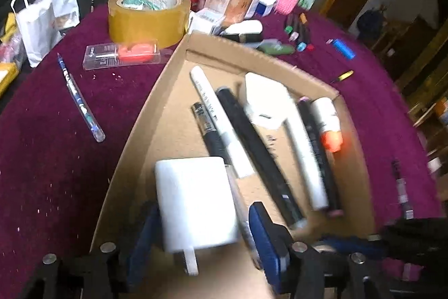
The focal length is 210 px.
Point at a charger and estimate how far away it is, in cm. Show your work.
Pixel: (196, 205)
Edge pixels: (161, 219), (235, 209)
Size in the image = sqrt((235 - 161)^2 + (219 - 209)^2) = 75 px
Actual size ≈ 4.4 cm
Distance from the camera = focal length * actual size / size in the image = 210 * 4.4 / 75 = 12.3 cm
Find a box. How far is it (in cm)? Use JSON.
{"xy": [144, 123], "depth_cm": 14.0}
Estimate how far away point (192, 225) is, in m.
0.11
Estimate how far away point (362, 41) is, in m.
2.24
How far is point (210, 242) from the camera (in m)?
0.11
